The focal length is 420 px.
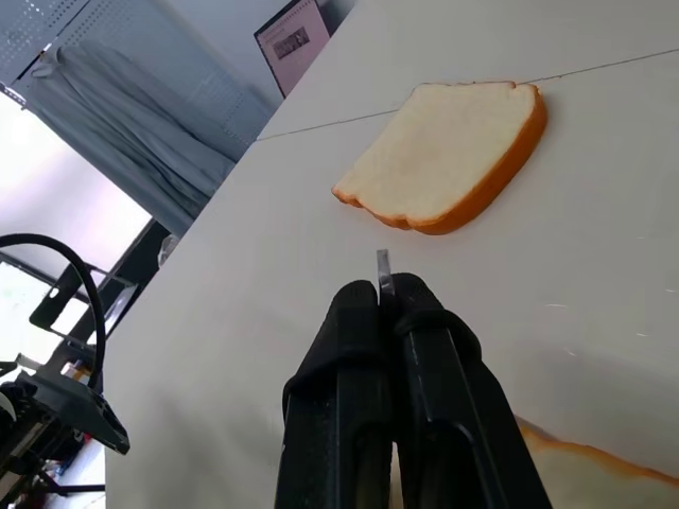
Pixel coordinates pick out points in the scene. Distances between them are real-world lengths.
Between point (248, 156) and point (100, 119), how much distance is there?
869mm

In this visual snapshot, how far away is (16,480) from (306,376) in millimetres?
205

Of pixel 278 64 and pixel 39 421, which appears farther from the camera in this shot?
pixel 278 64

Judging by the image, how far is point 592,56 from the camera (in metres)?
0.219

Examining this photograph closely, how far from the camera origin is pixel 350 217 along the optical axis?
0.303 metres

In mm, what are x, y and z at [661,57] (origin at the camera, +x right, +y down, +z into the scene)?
(146, -88, 186)

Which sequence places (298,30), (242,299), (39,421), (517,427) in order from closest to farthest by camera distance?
(517,427)
(39,421)
(242,299)
(298,30)

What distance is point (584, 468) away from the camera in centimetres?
11.1

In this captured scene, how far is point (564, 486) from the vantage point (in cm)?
11.1

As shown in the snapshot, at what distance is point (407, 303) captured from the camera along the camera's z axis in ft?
0.255

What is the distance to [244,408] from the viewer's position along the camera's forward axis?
0.259 m

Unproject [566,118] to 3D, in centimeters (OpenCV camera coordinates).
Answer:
(11.5, -6.8, 20.8)

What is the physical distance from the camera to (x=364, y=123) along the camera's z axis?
1.255ft

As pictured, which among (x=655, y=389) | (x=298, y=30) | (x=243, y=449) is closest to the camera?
(x=655, y=389)

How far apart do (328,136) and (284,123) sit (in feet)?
0.583

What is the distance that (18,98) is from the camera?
3.808 ft

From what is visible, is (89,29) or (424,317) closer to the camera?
(424,317)

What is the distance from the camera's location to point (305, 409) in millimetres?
63

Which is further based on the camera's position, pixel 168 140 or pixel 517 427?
pixel 168 140

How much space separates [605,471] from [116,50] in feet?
4.949

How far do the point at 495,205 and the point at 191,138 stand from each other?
4.255ft

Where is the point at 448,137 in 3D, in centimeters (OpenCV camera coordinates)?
(6.8, -7.0, 24.9)

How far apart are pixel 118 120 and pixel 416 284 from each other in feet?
4.599
